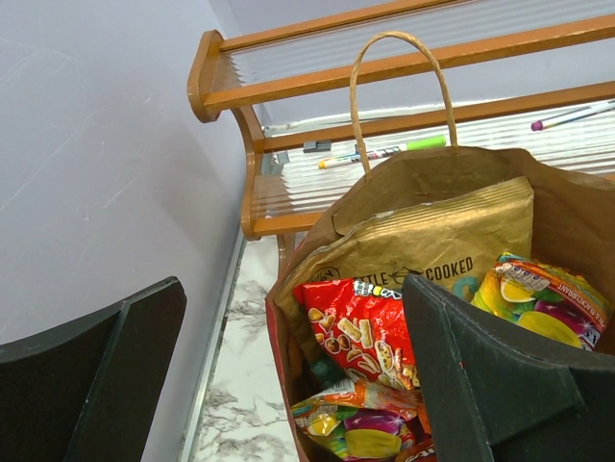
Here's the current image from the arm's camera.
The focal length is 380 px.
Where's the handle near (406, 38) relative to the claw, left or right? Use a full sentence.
With respect to the fingers, the handle near (406, 38) is located on the right.
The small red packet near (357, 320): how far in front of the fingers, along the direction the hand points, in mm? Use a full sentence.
To be level with the small red packet near (357, 320), the gripper must still advance 45 mm.
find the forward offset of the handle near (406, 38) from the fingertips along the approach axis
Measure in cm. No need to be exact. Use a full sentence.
The approach depth from the fingertips to the handle near (406, 38) is about 17 cm.
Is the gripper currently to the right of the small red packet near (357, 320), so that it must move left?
No
